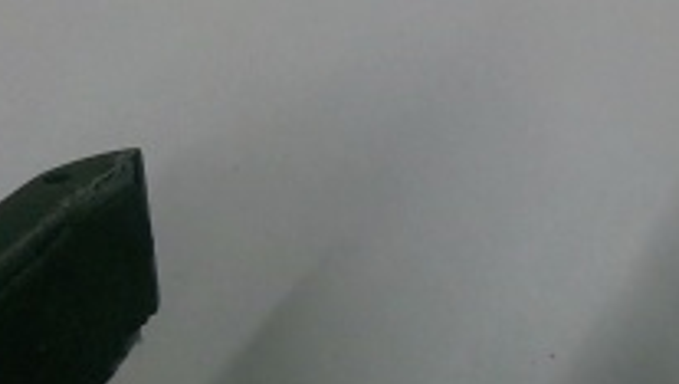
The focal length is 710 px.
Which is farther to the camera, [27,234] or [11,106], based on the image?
[11,106]

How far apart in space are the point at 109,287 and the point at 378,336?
0.165ft

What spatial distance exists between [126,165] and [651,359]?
0.286ft

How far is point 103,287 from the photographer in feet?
0.271

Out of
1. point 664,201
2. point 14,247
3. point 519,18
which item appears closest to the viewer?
point 14,247

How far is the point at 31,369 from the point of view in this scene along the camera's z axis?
0.071 m

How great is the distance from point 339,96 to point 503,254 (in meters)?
0.045

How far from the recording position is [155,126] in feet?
0.467

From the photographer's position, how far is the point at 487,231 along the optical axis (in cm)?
12.8

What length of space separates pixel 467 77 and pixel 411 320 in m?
0.052

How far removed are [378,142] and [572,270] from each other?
4.3 centimetres

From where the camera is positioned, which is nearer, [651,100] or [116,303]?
[116,303]

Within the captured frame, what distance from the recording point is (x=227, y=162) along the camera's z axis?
0.138 meters

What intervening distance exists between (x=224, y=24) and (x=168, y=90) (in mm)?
19

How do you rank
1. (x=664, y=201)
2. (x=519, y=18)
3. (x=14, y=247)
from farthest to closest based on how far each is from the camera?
(x=519, y=18) > (x=664, y=201) > (x=14, y=247)

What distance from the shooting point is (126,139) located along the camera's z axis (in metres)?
0.141

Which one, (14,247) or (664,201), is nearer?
(14,247)

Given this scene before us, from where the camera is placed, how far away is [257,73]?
147mm

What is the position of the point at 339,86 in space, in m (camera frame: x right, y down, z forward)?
(0.000, -0.021, 0.144)

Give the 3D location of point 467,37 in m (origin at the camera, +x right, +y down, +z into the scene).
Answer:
(0.027, -0.033, 0.148)

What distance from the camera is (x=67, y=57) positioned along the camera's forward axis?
151mm

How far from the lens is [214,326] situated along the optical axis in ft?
0.405

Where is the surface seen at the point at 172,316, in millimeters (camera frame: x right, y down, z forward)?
(-27, 20, 125)
